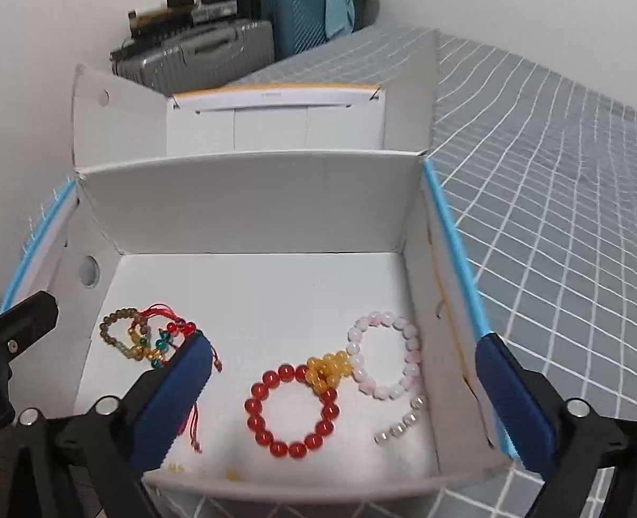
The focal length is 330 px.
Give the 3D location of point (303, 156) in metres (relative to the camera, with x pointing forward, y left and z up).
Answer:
(0.250, 0.013, 0.081)

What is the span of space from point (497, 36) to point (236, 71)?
0.88m

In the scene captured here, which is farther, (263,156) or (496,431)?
(263,156)

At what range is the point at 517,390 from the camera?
0.07m

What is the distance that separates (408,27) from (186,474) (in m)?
1.34

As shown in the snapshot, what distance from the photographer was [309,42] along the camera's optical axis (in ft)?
2.95

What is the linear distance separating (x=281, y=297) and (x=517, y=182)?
0.40 metres

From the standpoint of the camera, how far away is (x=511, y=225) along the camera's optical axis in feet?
1.20

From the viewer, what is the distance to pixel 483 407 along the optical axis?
139 mm

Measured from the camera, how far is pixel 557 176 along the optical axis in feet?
1.50

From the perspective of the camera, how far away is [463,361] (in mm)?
169

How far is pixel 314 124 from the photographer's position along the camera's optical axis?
1.488ft

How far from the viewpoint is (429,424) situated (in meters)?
0.22

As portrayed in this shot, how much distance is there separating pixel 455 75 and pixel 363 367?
0.83m

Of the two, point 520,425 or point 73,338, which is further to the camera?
point 73,338

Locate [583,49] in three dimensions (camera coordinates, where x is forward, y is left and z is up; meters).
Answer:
(0.629, -0.843, 0.679)

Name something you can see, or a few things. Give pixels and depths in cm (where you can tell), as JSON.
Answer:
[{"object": "red bead bracelet", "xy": [291, 410]}, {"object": "yellow bead bracelet", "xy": [328, 368]}, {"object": "short silver bead strand", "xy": [399, 425]}, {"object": "white box", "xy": [253, 204], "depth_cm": 28.8}, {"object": "pink bead bracelet", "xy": [383, 360]}, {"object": "grey checked bed", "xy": [577, 199], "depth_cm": 41.5}]

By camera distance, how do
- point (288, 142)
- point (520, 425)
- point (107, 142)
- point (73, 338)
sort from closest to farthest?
1. point (520, 425)
2. point (73, 338)
3. point (107, 142)
4. point (288, 142)
